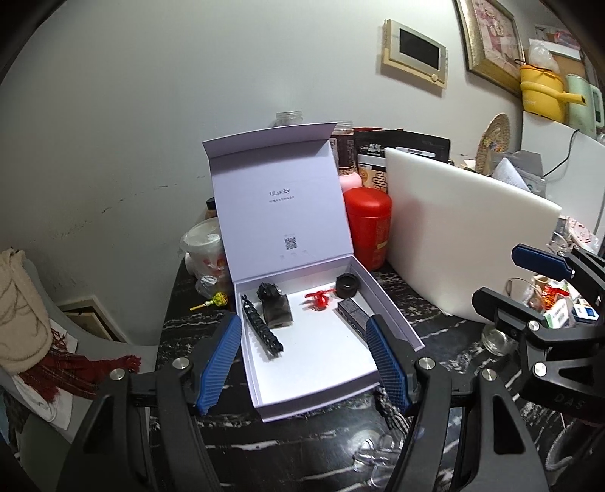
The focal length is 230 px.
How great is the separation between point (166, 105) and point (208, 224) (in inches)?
12.64

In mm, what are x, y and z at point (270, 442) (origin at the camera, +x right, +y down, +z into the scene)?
(-38, 230, 217)

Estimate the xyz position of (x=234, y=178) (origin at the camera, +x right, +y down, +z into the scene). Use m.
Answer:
(-0.115, -0.132, 0.370)

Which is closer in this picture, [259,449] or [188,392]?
[188,392]

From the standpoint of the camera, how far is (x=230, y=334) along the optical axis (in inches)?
3.86

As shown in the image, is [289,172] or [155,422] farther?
[289,172]

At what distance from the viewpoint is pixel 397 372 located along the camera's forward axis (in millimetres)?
72

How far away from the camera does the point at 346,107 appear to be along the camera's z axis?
18.92 inches

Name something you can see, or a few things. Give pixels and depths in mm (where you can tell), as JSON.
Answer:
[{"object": "black link chain", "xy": [262, 328]}, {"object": "black ring", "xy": [348, 286]}, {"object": "open white gift box", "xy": [393, 322]}, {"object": "red propeller toy", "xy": [318, 298], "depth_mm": 391}, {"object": "lollipop", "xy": [214, 301], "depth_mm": 409}, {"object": "plastic bag", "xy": [204, 250], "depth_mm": 373}]

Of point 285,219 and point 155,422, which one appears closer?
point 155,422

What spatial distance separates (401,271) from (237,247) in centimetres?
32.1

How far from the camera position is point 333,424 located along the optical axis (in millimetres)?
234

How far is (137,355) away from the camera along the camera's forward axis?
1.975ft

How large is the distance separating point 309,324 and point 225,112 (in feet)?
1.572

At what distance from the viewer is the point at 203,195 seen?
524mm

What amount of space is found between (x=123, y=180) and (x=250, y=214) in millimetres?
398

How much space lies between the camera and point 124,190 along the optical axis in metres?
0.458

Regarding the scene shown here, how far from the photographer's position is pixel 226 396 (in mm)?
273
